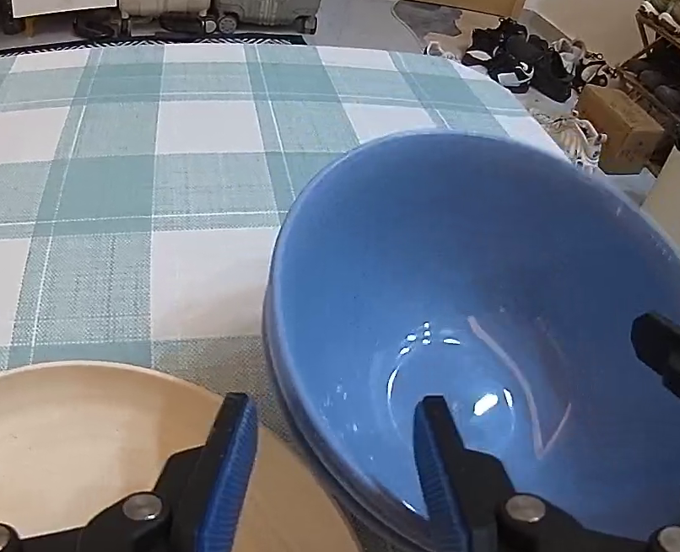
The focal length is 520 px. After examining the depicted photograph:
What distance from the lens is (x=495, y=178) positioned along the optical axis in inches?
12.36

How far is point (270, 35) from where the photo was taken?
2225 mm

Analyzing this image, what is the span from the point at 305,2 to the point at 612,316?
2.351 meters

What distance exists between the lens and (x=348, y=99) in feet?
2.037

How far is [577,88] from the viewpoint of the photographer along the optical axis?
246.4 cm

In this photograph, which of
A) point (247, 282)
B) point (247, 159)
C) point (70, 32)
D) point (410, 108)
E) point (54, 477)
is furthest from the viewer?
point (70, 32)

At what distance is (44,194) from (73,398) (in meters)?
0.237

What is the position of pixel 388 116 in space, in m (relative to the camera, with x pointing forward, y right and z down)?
(0.607, 0.059, -0.194)

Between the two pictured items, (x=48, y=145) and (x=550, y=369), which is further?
(x=48, y=145)

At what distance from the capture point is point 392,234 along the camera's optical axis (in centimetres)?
29.9

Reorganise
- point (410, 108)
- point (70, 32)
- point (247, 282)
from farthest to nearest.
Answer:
point (70, 32) > point (410, 108) > point (247, 282)

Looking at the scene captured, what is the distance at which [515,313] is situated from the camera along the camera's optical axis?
1.075ft

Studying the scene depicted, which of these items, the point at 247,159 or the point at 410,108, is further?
the point at 410,108

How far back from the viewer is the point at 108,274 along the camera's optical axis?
1.212 ft

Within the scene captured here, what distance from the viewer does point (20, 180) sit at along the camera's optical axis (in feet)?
1.375

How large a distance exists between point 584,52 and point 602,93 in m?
0.724

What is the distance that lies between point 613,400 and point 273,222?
30.2cm

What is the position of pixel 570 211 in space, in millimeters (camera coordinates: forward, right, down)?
(310, 149, -42)

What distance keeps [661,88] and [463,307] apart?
2.419m

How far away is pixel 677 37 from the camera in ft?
6.371

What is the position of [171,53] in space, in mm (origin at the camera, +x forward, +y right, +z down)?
(630, -227, -302)

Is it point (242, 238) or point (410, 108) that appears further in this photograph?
point (410, 108)

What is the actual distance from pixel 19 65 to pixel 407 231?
0.589 meters
